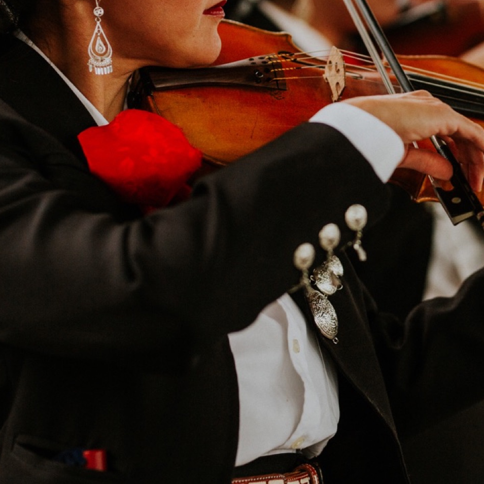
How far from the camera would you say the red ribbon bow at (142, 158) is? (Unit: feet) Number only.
4.2

